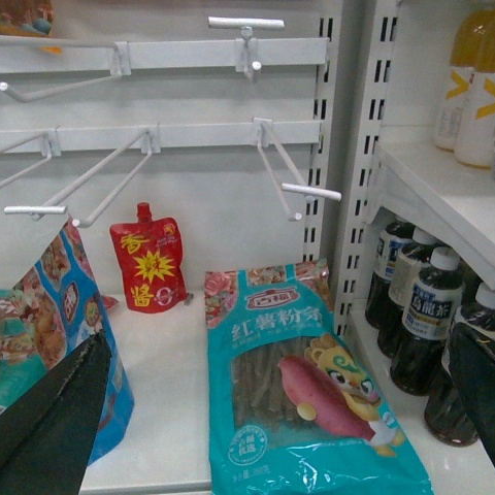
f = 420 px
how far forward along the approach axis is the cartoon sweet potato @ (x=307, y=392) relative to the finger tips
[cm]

23.3

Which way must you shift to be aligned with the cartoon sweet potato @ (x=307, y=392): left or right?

right

